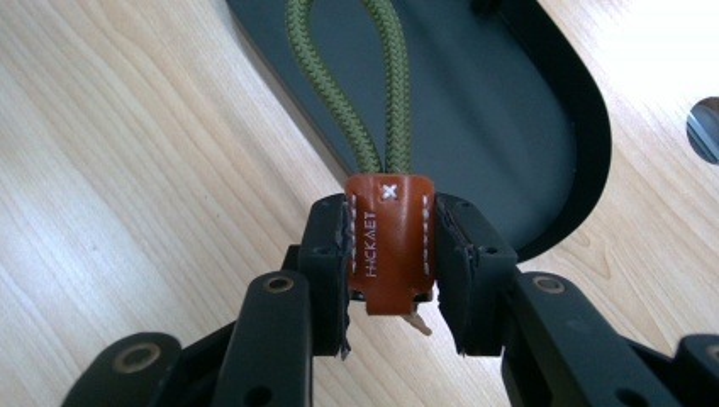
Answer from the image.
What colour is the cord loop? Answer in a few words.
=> Olive green
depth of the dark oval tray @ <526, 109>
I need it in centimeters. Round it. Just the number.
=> 25
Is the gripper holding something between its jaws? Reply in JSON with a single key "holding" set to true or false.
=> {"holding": true}
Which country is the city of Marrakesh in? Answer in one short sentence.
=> Marrakesh is in Morocco.
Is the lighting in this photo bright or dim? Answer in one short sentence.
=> The scene is brightly lit, with a strong glare on parts of the table.
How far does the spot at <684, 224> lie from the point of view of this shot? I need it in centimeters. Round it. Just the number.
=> 25
